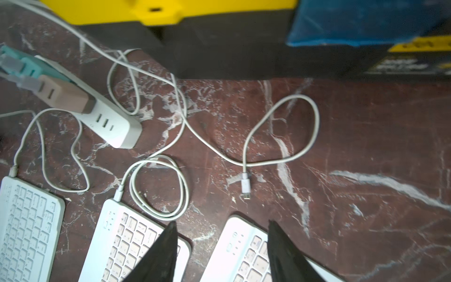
### What's the minimum gripper opening that fits around the plug at (60, 93)?
A. 0.033 meters B. 0.016 meters
A

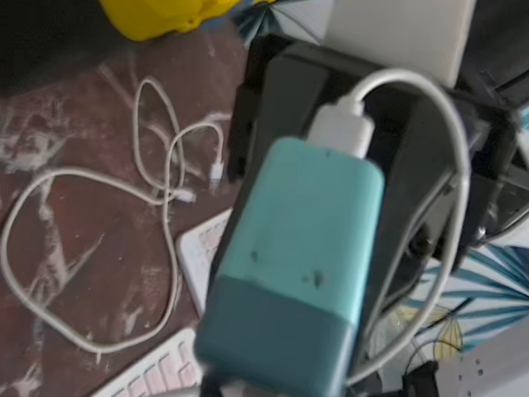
### What's the minimum gripper opening that fits around the teal charger at (277, 330)?
A. 0.026 meters B. 0.013 meters
A

